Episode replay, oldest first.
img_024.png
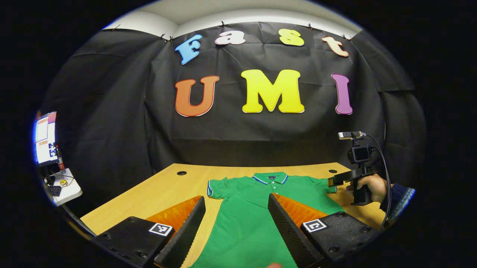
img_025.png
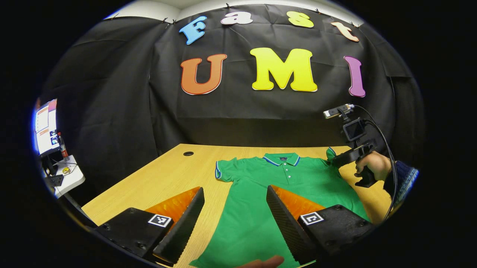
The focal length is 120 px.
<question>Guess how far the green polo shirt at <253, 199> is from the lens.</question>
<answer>26.8 cm</answer>
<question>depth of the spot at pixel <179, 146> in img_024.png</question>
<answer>68.4 cm</answer>
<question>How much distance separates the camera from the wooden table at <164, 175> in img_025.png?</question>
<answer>36.8 cm</answer>
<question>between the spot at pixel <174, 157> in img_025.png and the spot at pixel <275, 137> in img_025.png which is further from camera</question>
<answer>the spot at pixel <275, 137> in img_025.png</answer>
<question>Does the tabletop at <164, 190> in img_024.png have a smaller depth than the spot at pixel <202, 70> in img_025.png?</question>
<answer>yes</answer>
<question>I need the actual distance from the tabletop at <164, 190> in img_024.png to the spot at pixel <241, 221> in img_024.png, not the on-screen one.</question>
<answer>29.8 cm</answer>
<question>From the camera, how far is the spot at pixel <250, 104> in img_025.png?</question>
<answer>58.0 cm</answer>
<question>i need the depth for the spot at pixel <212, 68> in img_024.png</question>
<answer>59.8 cm</answer>
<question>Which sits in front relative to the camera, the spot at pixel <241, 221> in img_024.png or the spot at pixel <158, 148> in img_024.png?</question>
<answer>the spot at pixel <241, 221> in img_024.png</answer>
